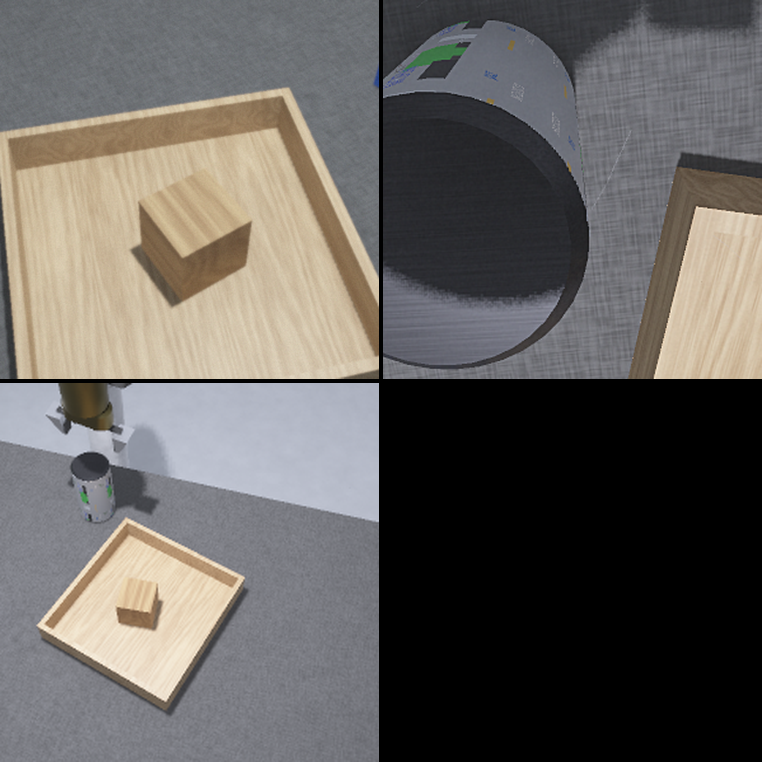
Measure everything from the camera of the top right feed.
1. How far off is the can near (448, 202) from whoever took this picture? Report lengths in m. Digits only.
0.140
2. What is the direct line distance between the can near (448, 202) and the spot at pixel (455, 364)? Report lengths in m. Digits only.
0.040
3. Looking at this photo, what's the depth of the spot at pixel (756, 293)? Report lengths in m. Digits only.
0.285
4. For this image, determine the depth of the spot at pixel (761, 145). Report lengths in m. Digits only.
0.266
5. Estimate how far the spot at pixel (761, 145) lies from the spot at pixel (657, 224) in the physical scene. Report lengths in m. Digits only.
0.050
6. How far into the scene is the spot at pixel (657, 224), counting from the camera? Report lengths in m. Digits only.
0.276
7. Checking: how far is the spot at pixel (455, 364) from my camera right now? Report lengths in m. Digits only.
0.154
